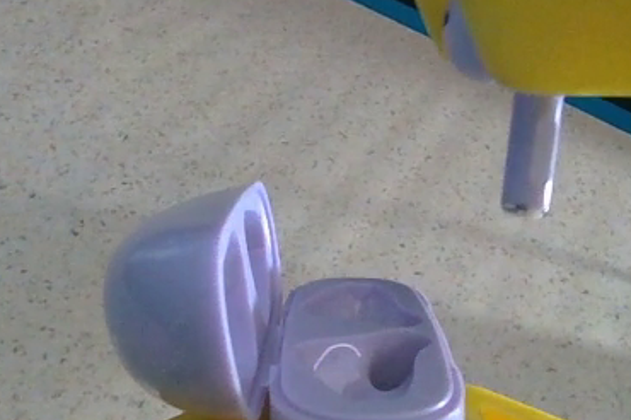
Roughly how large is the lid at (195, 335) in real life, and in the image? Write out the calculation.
Real size: about 2.2 cm
Opposite edges: (185, 202), (202, 413)
Size in pixels = sqrt((202 - 185)^2 + (413 - 202)^2) = 212 px
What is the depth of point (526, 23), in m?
0.068
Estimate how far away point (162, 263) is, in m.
0.062
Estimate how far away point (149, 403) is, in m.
0.300
